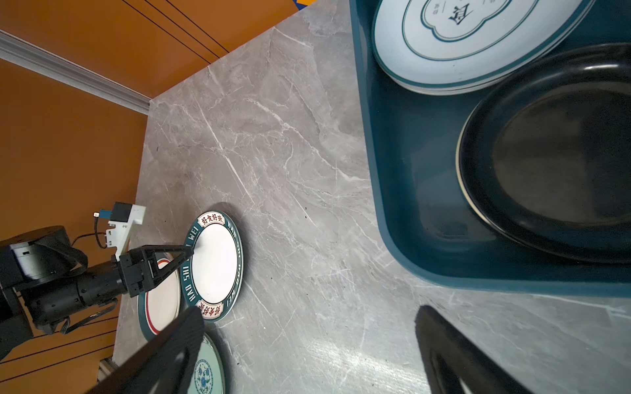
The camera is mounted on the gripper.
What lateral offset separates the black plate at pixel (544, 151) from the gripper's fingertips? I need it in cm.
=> right by 18.9 cm
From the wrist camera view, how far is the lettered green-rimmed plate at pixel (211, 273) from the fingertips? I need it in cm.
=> 38.4 cm
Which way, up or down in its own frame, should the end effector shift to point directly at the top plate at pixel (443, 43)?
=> up
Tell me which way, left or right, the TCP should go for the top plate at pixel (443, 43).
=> right
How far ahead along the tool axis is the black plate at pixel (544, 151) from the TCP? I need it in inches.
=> 4.4 in
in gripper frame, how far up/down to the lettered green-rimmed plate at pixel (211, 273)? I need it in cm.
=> down by 22.7 cm
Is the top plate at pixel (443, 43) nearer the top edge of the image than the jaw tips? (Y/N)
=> Y
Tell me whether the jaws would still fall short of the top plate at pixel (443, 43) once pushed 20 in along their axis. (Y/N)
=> N
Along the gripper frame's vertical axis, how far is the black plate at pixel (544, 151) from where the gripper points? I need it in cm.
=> up by 3.6 cm
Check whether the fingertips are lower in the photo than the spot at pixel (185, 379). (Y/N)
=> N
